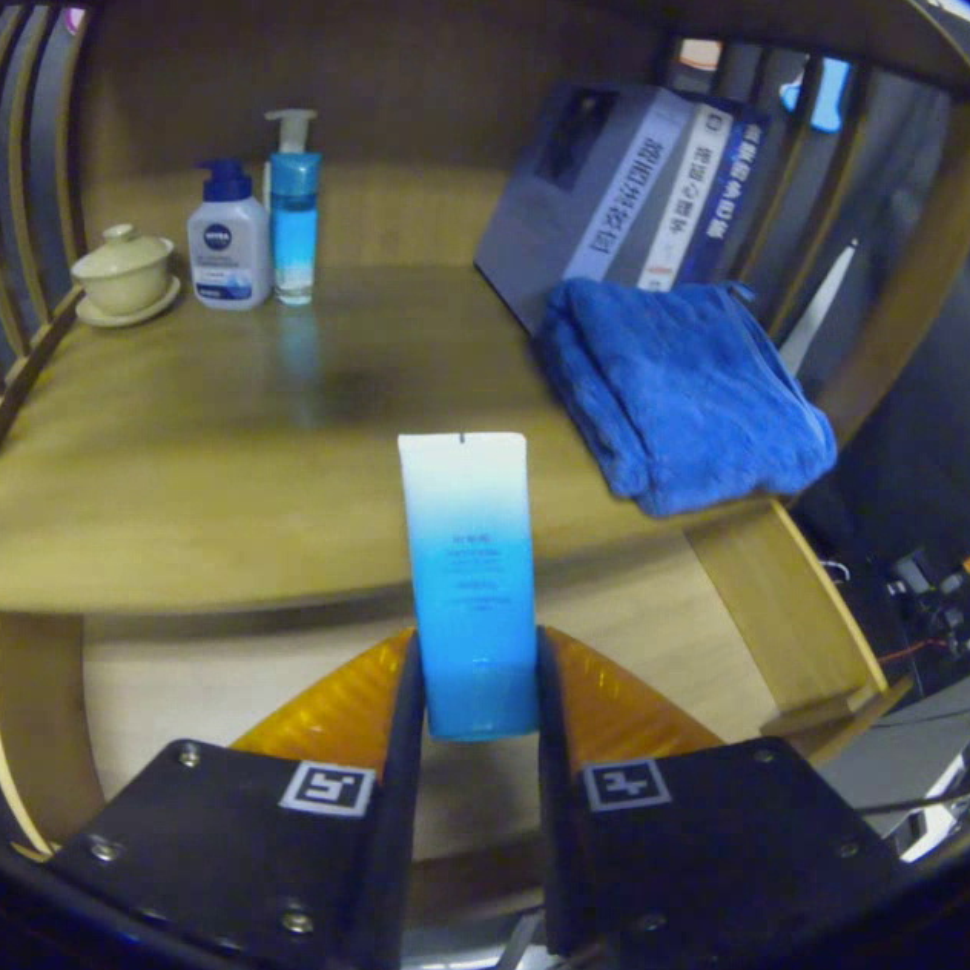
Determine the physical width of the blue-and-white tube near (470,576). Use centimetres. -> roughly 3.2 centimetres
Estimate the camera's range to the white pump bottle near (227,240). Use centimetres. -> roughly 30.1 centimetres
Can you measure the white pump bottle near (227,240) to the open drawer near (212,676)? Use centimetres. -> roughly 34.5 centimetres
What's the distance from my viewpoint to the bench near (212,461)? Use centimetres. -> roughly 24.0 centimetres
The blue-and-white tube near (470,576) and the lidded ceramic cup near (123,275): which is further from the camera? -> the lidded ceramic cup
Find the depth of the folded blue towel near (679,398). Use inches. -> roughly 10.3 inches
